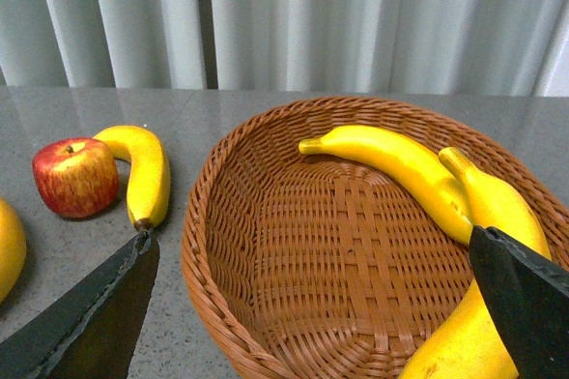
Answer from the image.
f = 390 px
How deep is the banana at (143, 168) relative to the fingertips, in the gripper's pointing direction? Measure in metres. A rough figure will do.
0.23 m

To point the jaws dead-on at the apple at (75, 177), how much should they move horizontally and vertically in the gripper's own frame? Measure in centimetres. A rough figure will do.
left 18 cm, down 11 cm

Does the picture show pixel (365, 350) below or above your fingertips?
below

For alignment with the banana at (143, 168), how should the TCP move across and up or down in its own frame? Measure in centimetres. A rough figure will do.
left 13 cm, down 13 cm

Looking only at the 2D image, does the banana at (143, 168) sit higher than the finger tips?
yes

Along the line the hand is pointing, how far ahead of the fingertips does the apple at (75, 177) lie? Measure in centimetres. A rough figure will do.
20 cm

